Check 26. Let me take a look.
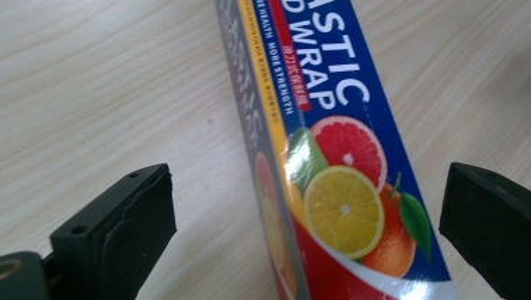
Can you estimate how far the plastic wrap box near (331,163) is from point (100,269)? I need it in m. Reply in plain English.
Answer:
That's roughly 0.077 metres.
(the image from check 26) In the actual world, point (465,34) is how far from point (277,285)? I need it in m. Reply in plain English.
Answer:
They're about 0.221 metres apart.
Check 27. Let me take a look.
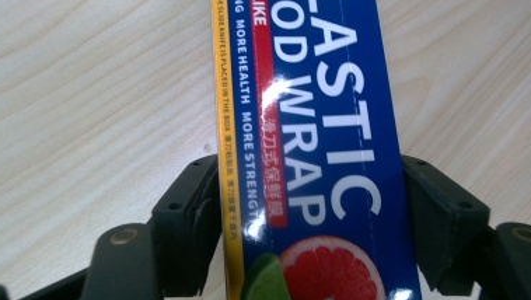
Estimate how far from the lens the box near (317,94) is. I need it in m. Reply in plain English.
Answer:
Its depth is about 0.090 metres.
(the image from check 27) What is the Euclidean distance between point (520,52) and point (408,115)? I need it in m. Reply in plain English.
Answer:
Roughly 0.076 metres in a straight line.
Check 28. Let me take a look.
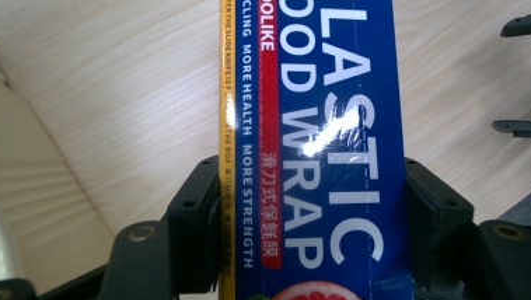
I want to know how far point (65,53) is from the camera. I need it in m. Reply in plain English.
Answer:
0.278 metres or so.
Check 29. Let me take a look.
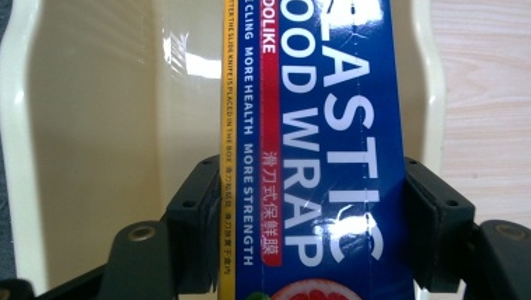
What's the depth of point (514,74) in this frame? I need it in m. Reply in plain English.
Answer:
That's 0.295 metres.
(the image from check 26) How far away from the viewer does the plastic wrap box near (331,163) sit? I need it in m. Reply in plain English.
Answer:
Around 0.109 metres.
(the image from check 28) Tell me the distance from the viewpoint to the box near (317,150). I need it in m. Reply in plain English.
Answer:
Approximately 0.086 metres.
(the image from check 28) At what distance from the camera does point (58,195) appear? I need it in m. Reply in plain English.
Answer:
Estimated at 0.233 metres.
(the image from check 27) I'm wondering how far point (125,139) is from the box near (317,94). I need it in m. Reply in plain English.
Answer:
Around 0.089 metres, point to point.
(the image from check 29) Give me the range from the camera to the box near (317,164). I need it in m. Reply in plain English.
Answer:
Estimated at 0.085 metres.
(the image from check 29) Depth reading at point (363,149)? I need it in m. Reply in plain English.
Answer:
Point (363,149) sits about 0.087 metres away.
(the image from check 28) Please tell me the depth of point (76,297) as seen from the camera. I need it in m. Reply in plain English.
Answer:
Around 0.064 metres.
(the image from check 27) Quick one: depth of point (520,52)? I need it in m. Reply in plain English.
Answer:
Around 0.157 metres.
